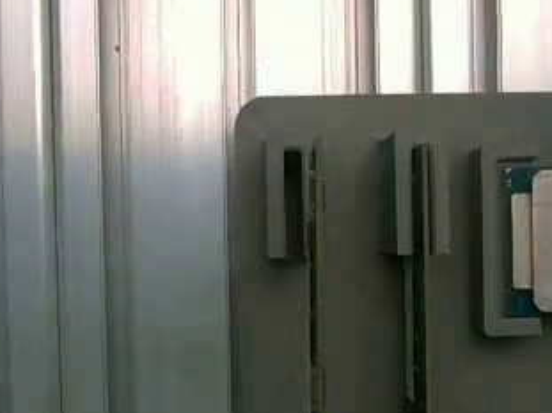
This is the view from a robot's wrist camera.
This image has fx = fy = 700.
### What is the distance between the camera and the point at (x=547, y=284)? Reply in plain English.
The range from the camera to the point at (x=547, y=284) is 20.5 cm.

### how far apart the point at (x=402, y=119) and the point at (x=286, y=208)
Reply in plain English.
The straight-line distance between the point at (x=402, y=119) and the point at (x=286, y=208) is 5.0 cm.

### Find the depth of the point at (x=286, y=208). Reply in plain English.
The distance between the lens and the point at (x=286, y=208) is 19.9 cm.

### How far is it from the point at (x=547, y=284) over to the point at (x=54, y=201)? Reply in plain English.
The direct distance between the point at (x=547, y=284) and the point at (x=54, y=201) works out to 15.5 cm.

